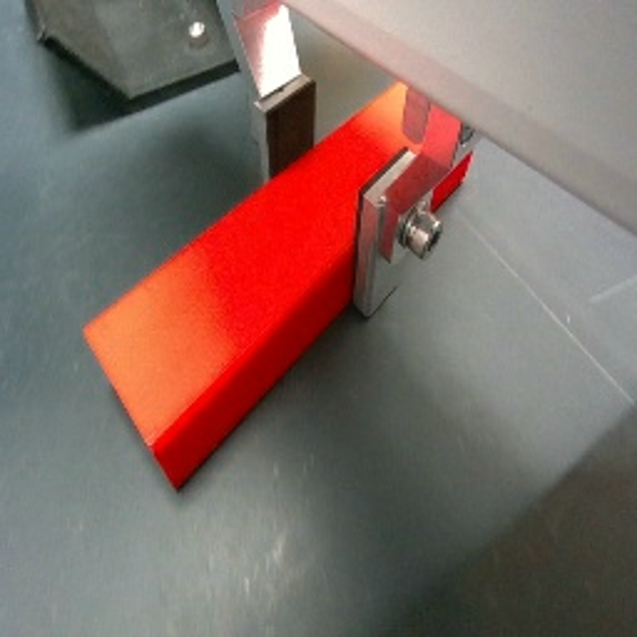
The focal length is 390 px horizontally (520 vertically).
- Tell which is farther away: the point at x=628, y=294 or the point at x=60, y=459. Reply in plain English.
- The point at x=628, y=294 is deeper.
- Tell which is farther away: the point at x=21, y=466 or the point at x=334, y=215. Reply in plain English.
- The point at x=334, y=215 is deeper.
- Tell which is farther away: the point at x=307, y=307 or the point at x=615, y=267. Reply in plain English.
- The point at x=615, y=267 is deeper.
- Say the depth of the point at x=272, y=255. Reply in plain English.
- Close to 133 mm.
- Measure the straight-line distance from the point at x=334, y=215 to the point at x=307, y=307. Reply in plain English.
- I get 31 mm.
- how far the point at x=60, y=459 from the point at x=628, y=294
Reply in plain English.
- About 199 mm, straight-line.
